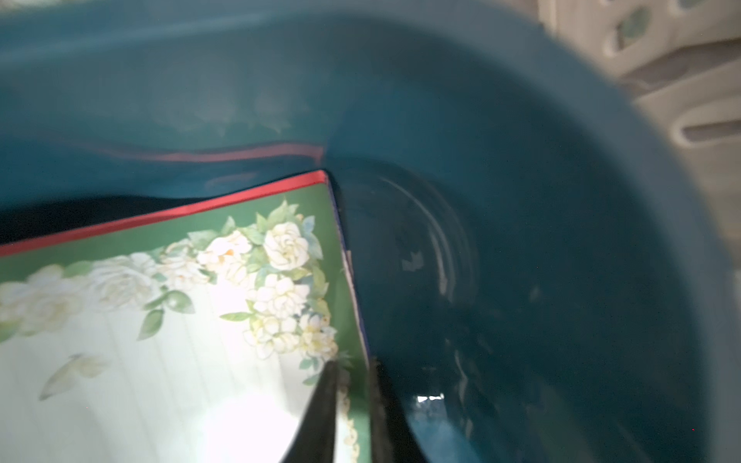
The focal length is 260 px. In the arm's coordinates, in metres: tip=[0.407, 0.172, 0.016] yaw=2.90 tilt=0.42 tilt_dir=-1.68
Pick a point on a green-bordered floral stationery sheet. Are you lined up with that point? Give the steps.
Green-bordered floral stationery sheet: at (173, 328)
Going straight down, the gripper lands at: (357, 373)
Error right in the picture: about -0.068 m
Error up in the picture: about 0.016 m
Picture right, in the arm's axes = (cos(yaw), sin(yaw)) = (cos(2.90), sin(2.90)) = (-0.971, 0.239)
Picture up, in the arm's axes = (-sin(yaw), cos(yaw)) = (-0.239, -0.971)
Move = error right * picture right + error up * picture up = -0.068 * (-0.971, 0.239) + 0.016 * (-0.239, -0.971) = (0.062, -0.032) m
New position = tip + move = (0.407, 0.172) + (0.062, -0.032) = (0.469, 0.140) m
Distance to move = sqrt(0.062^2 + (-0.032)^2) = 0.070 m
Lined up (within 0.02 m)? 0.070 >= 0.02, so no
